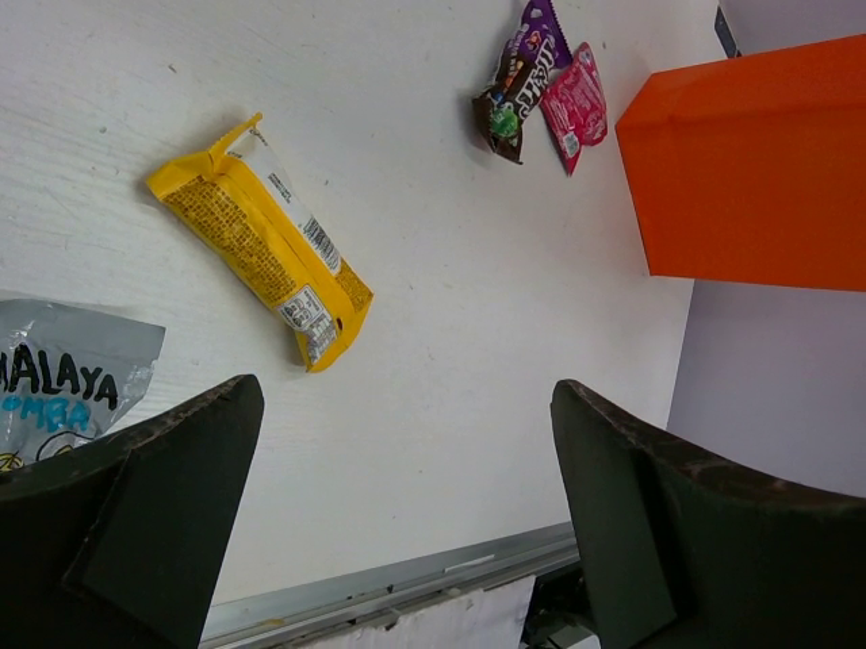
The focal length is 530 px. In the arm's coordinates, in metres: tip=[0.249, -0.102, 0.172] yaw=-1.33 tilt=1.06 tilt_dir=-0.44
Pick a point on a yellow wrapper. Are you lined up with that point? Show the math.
Yellow wrapper: pixel (230, 192)
Going straight down, the gripper lands at: (170, 334)
Error right in the picture ≈ 0.021 m
Error up in the picture ≈ 0.066 m
Picture right, in the arm's axes = (cos(yaw), sin(yaw)) = (cos(-1.33), sin(-1.33)) = (0.238, -0.971)
Picture up, in the arm's axes = (-sin(yaw), cos(yaw)) = (0.971, 0.238)
Move = error right × picture right + error up × picture up = 0.021 × (0.238, -0.971) + 0.066 × (0.971, 0.238) = (0.069, -0.005) m
Goal = tip + move = (0.249, -0.102) + (0.069, -0.005) = (0.318, -0.107) m
Distance to move = √(0.069² + (-0.005)²) = 0.069 m
Lined up (within 0.02 m)? 0.069 ≥ 0.02, so no
